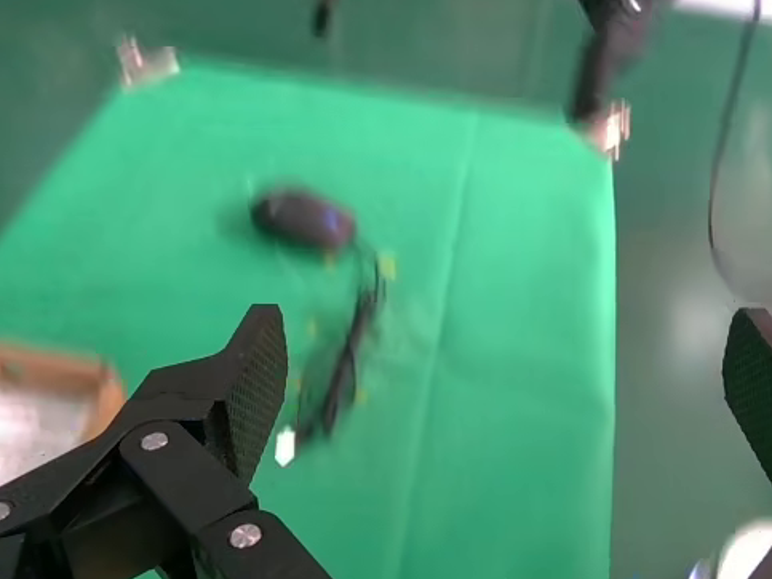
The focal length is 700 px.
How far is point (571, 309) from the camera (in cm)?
65.4
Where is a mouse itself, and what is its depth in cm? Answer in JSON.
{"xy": [294, 213], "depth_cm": 66.2}
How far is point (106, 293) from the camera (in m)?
0.61
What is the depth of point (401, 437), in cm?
54.6
